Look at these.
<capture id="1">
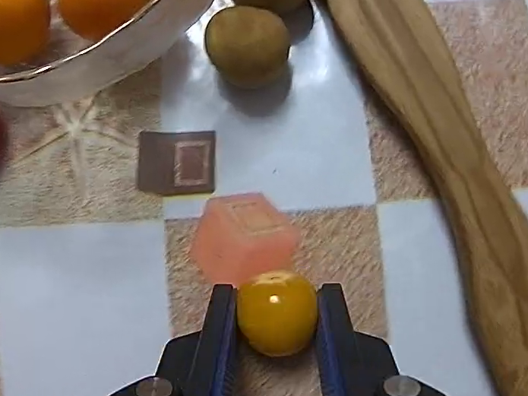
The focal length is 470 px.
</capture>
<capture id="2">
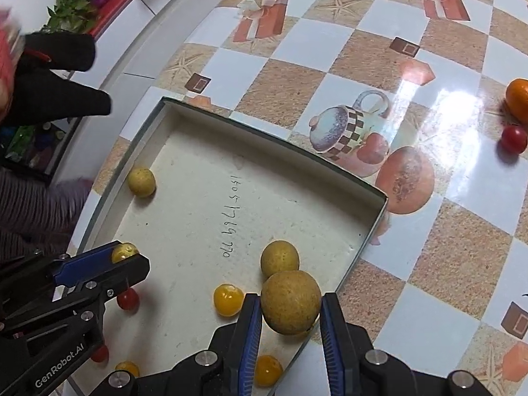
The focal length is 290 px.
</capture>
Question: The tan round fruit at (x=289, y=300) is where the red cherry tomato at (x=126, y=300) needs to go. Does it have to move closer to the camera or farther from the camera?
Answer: closer

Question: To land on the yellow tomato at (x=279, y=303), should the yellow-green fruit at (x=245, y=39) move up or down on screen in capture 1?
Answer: down

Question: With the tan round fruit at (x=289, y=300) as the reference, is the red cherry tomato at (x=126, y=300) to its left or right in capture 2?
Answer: left

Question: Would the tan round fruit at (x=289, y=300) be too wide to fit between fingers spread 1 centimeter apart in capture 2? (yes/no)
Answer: Yes.

